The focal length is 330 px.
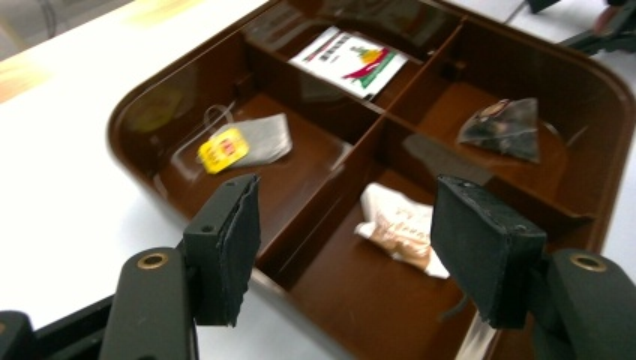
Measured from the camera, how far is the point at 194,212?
0.713 ft

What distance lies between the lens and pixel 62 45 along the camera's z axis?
303mm

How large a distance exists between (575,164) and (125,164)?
29.2 centimetres

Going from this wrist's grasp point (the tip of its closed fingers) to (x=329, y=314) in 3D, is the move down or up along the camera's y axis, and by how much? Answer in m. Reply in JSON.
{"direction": "down", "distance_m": 0.070}

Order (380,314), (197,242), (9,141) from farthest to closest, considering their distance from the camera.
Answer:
(9,141) → (380,314) → (197,242)

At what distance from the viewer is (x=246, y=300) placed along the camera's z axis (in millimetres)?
193

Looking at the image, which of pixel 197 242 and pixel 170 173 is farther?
pixel 170 173

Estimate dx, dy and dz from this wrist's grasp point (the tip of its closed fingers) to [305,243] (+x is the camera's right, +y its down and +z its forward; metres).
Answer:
(-0.018, 0.033, 0.096)

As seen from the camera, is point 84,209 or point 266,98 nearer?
point 84,209

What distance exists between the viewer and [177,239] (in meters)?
0.211

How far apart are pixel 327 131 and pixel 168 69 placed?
119mm

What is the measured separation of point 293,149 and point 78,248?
0.509 ft

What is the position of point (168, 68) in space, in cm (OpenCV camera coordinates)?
(-9.6, -7.2, 20.9)

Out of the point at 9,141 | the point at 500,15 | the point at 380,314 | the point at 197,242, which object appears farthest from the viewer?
the point at 500,15

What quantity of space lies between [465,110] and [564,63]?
72 millimetres

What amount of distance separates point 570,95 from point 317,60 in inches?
7.96

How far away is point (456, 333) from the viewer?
0.185m

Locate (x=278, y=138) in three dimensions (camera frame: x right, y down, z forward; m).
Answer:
(-0.030, -0.031, 0.243)

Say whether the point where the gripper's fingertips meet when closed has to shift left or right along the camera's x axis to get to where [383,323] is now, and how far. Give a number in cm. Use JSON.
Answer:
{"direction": "right", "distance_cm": 2.8}

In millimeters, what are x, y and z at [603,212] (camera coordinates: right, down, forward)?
(146, 16, 165)

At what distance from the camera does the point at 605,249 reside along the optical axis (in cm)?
21.6

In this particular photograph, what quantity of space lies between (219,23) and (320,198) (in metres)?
0.242

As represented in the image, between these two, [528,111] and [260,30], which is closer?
[528,111]

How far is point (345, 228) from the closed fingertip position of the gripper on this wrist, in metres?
0.106

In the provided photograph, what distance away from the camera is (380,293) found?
0.195 m

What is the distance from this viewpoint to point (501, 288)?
2.68 inches

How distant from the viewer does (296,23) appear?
288 mm
